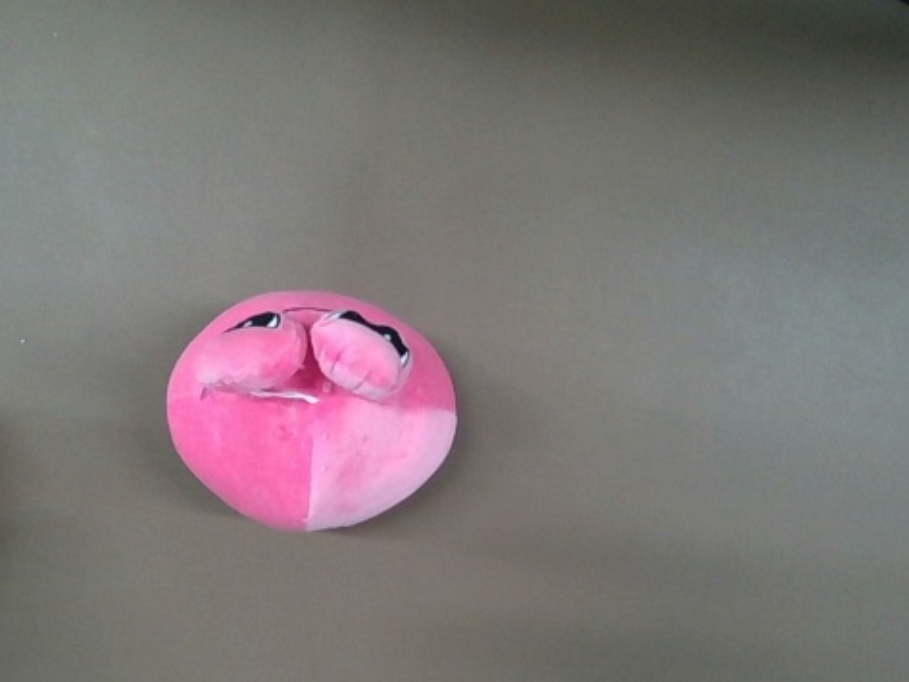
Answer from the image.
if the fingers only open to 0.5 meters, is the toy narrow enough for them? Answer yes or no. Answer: yes
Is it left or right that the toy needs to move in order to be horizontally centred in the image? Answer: right
